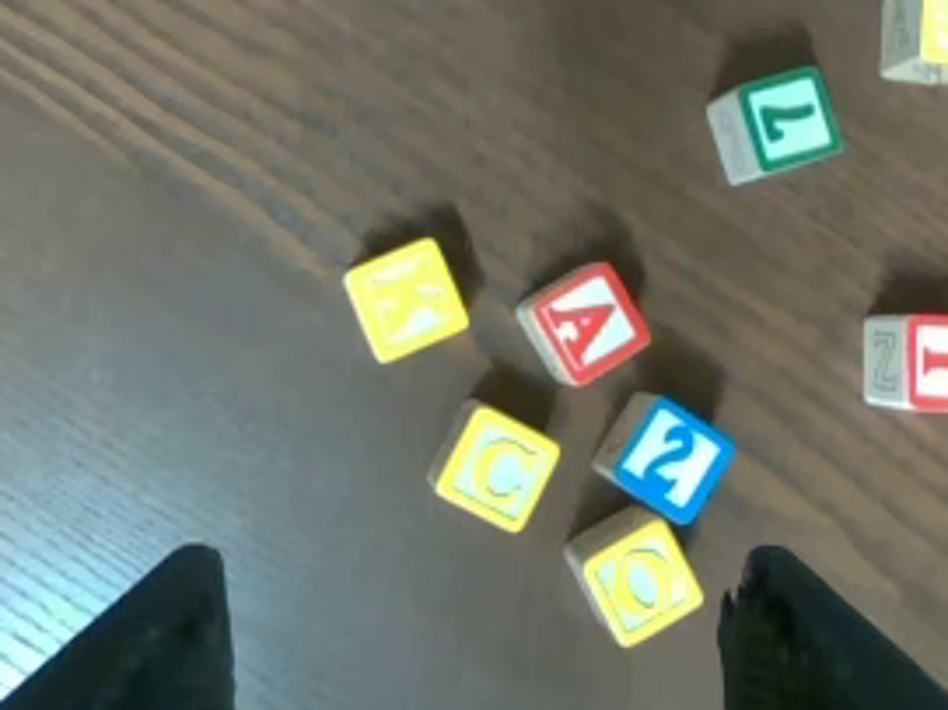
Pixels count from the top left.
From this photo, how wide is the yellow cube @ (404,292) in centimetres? 3.0 cm
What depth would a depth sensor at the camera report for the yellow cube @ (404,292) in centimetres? 34.8 cm
